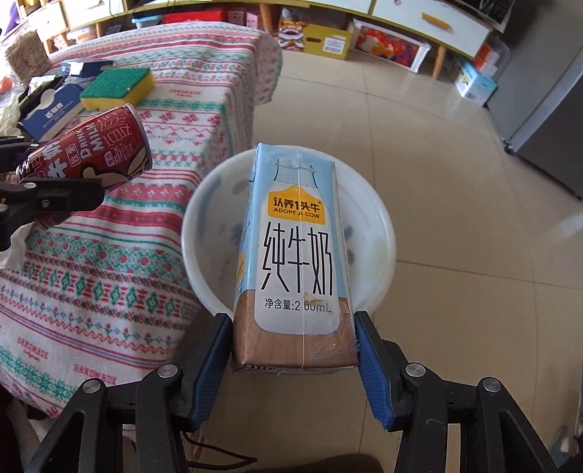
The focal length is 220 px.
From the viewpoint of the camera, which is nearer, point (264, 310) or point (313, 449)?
point (264, 310)

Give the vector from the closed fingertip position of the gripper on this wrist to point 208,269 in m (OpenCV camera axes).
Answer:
(-0.071, -0.014, 0.079)

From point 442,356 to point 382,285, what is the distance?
0.421 meters

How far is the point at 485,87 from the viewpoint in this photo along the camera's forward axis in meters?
0.763

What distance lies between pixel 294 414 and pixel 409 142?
76.5 centimetres

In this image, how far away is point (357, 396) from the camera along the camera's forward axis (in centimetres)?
41.6

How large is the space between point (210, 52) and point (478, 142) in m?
1.008

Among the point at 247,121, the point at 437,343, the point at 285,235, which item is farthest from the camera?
the point at 437,343

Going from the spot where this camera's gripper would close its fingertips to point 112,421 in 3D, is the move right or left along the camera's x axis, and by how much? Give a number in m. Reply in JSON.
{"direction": "left", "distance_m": 0.058}

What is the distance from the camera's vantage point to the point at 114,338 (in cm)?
14.9

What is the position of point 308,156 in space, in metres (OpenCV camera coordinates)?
(0.009, -0.044, 0.128)

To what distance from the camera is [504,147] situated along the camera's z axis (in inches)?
29.77

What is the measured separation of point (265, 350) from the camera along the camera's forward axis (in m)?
0.076

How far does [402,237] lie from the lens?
0.553m

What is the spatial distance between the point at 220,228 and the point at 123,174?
0.482ft

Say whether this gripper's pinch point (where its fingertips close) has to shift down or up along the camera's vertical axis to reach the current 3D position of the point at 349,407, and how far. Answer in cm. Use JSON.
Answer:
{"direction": "down", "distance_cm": 27.5}

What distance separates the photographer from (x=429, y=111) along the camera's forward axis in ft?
2.570

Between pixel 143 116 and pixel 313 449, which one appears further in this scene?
pixel 313 449

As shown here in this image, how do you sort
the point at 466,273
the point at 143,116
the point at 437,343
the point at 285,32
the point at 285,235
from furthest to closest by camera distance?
1. the point at 285,32
2. the point at 466,273
3. the point at 437,343
4. the point at 143,116
5. the point at 285,235

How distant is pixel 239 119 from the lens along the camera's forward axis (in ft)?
1.033

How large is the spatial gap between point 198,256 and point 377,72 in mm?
1030

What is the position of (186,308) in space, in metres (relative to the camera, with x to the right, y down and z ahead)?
(-0.090, 0.057, 0.203)

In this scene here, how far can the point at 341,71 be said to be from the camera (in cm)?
78.8

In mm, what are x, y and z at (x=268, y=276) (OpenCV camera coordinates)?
(-8, 12, 90)

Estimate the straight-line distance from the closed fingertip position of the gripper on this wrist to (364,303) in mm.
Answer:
94

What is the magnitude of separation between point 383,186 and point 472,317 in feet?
1.317
